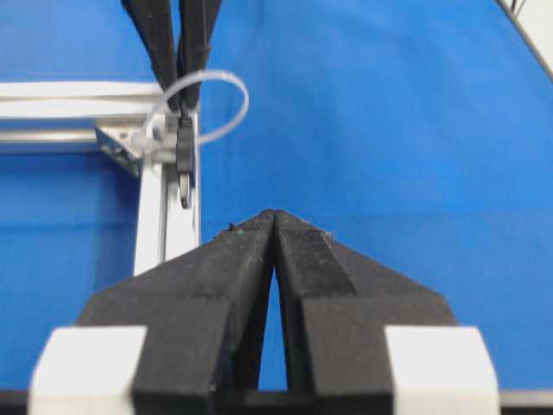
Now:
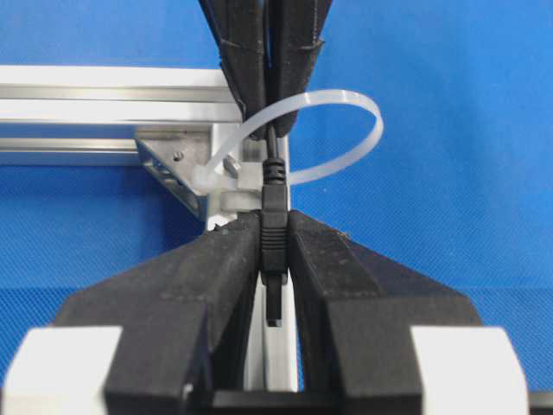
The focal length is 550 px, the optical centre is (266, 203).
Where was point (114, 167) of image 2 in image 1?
[80, 153]
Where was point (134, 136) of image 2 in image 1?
[94, 126]
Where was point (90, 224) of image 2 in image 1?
[62, 187]
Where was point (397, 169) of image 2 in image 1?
[281, 150]
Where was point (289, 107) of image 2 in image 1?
[191, 80]
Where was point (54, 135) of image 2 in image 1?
[38, 127]
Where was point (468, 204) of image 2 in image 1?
[330, 170]
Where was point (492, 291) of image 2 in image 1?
[343, 219]
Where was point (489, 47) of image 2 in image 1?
[351, 76]
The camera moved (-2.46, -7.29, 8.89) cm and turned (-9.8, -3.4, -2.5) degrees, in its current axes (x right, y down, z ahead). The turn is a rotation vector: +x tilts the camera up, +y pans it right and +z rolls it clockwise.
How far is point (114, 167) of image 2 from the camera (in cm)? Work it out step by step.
In image 1: (80, 153)
Lens distortion: small
With the camera's turn undone = (80, 153) rotated by (9.8, 3.4, 2.5) degrees = (115, 50)
Shift in y = 50 - 167 = -117 px
Pixels from centre = 50 - 203 = -153 px
Depth = (focal length * move down - pixels from centre * move ahead) / shift = (550 * (-7.29) - (-153) * 8.89) / (-117) = (-4009.5 - (-1360.17)) / (-117) = -2649.33 / (-117) = 22.6 cm
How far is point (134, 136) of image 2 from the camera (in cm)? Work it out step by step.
In image 1: (94, 126)
Lens distortion: small
With the camera's turn undone = (94, 126) rotated by (9.8, 3.4, 2.5) degrees = (129, 22)
Shift in y = 22 - 136 = -114 px
Pixels from centre = 22 - 203 = -181 px
Depth = (focal length * move down - pixels from centre * move ahead) / shift = (550 * (-7.29) - (-181) * 8.89) / (-114) = (-4009.5 - (-1609.09)) / (-114) = -2400.41 / (-114) = 21.1 cm
